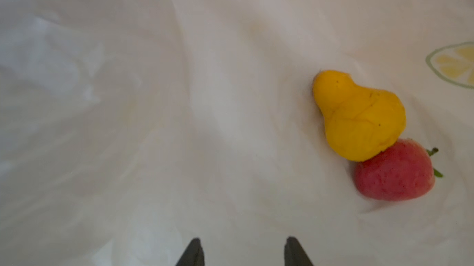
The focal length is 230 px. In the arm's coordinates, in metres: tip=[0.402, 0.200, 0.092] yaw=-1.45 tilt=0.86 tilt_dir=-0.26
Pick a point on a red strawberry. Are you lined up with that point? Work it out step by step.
Red strawberry: pixel (395, 171)
Going straight down, the gripper lands at: (197, 228)
Gap right in the picture ≈ 0.157 m
Gap up in the picture ≈ 0.038 m
Picture right, in the arm's axes = (cos(yaw), sin(yaw)) = (cos(-1.45), sin(-1.45)) = (0.121, -0.993)
Picture up, in the arm's axes = (-sin(yaw), cos(yaw)) = (0.993, 0.121)
Move = gap right * picture right + gap up * picture up = 0.157 * (0.121, -0.993) + 0.038 * (0.993, 0.121) = (0.057, -0.151) m
New position = tip + move = (0.402, 0.200) + (0.057, -0.151) = (0.459, 0.049) m
Distance to move = sqrt(0.057^2 + (-0.151)^2) = 0.161 m
Lined up (within 0.02 m)? 0.161 >= 0.02, so no
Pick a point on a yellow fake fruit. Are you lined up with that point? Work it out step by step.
Yellow fake fruit: pixel (358, 114)
Going straight down, the gripper lands at: (197, 228)
Gap right in the picture ≈ 0.111 m
Gap up in the picture ≈ 0.077 m
Picture right, in the arm's axes = (cos(yaw), sin(yaw)) = (cos(-1.45), sin(-1.45)) = (0.121, -0.993)
Picture up, in the arm's axes = (-sin(yaw), cos(yaw)) = (0.993, 0.121)
Move = gap right * picture right + gap up * picture up = 0.111 * (0.121, -0.993) + 0.077 * (0.993, 0.121) = (0.090, -0.101) m
New position = tip + move = (0.402, 0.200) + (0.090, -0.101) = (0.492, 0.099) m
Distance to move = sqrt(0.090^2 + (-0.101)^2) = 0.135 m
Lined up (within 0.02 m)? 0.135 >= 0.02, so no
